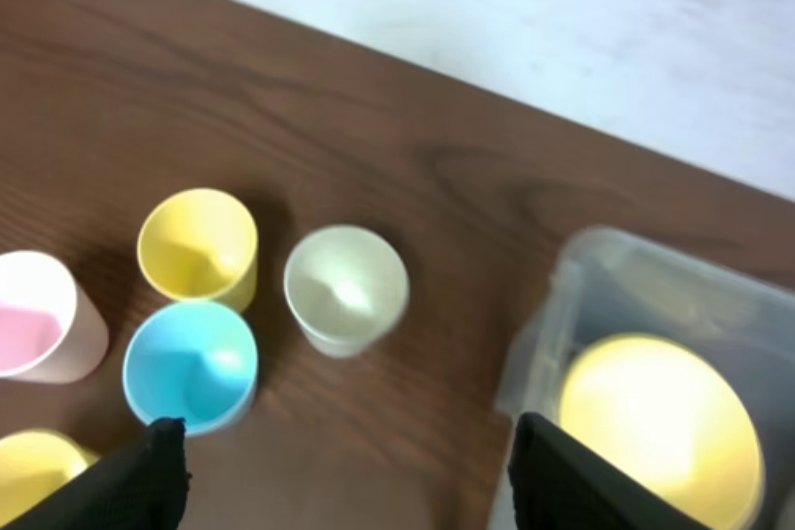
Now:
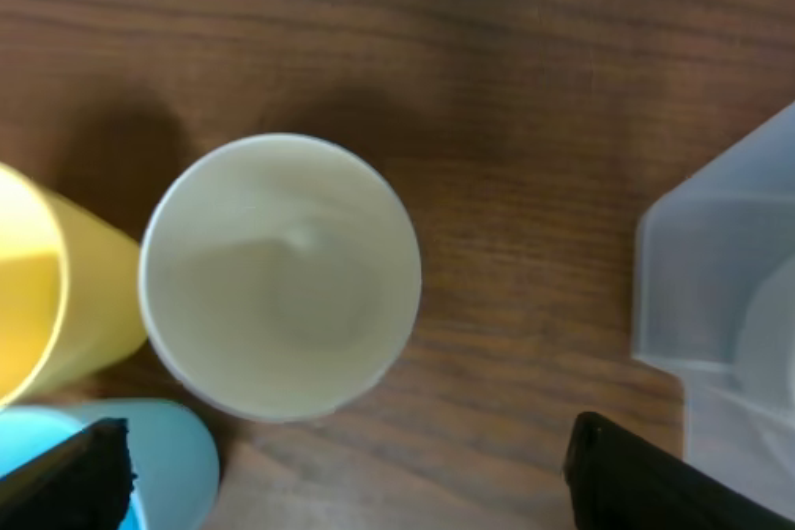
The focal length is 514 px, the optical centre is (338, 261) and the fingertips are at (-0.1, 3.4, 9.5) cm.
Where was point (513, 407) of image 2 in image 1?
[426, 417]
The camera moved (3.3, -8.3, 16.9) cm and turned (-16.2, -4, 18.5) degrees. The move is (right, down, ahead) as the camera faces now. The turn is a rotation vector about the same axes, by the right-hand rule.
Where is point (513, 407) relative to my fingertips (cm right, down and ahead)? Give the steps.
Same point in image 1: (426, 417)
Lens distortion: small
Corrected for the turn = (426, 417) rotated by (16.2, 4, -18.5) degrees = (481, 230)
Parallax in y = 230 - 407 = -177 px
Pixels from centre = 230 - 261 = -31 px
Depth = (focal length * move down - pixels from centre * move ahead) / parallax = (514 * (-8.3) - (-31) * 16.9) / (-177) = (-4266.2 - (-523.9)) / (-177) = -3742.3 / (-177) = 21.1 cm
Right of the camera = (x - centre x) * depth / focal length = (513 - 338) * 21.1 / 514 = 7.2 cm
Down from the camera = (y - centre y) * depth / focal length = (407 - 261) * 21.1 / 514 = 6.0 cm
From the fingertips = (right, down, depth) - fingertips = (7.2, 6.0, 21.1) - (-0.1, 3.4, 9.5) = (7.3, 2.6, 11.6) cm
Would closing now pinch that exact spot? no
